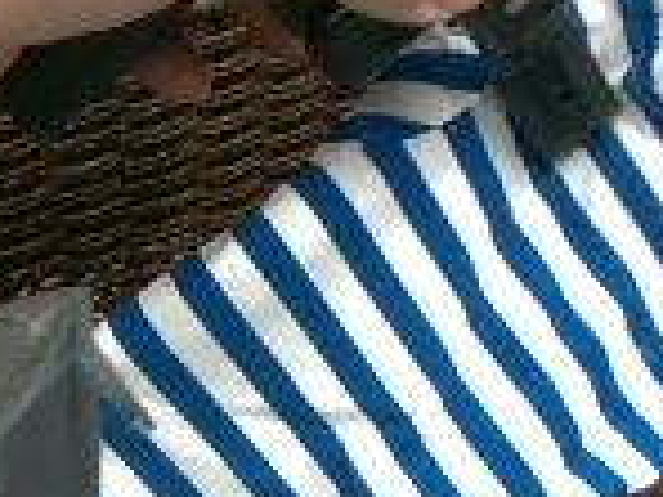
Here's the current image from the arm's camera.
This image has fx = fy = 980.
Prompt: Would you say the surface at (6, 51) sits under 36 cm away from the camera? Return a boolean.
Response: true

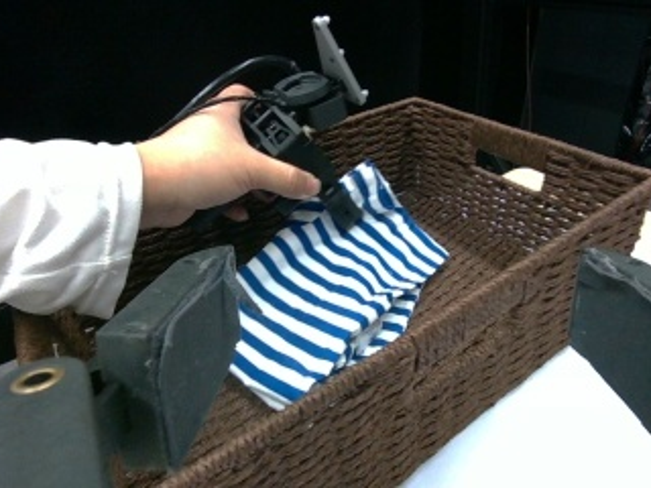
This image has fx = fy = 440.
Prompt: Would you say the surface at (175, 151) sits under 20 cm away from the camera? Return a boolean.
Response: false

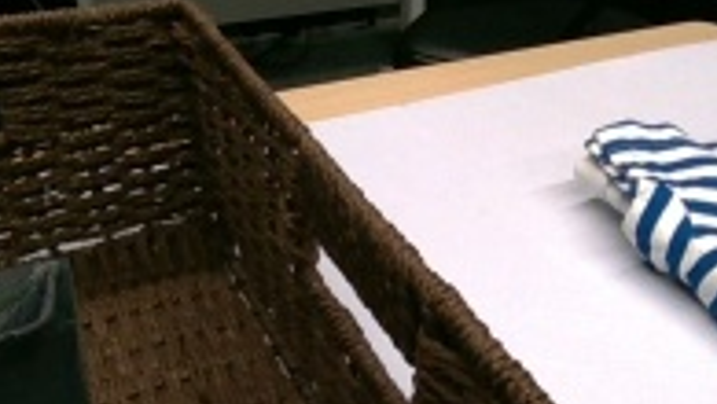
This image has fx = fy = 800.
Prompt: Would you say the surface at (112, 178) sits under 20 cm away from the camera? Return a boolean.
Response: false

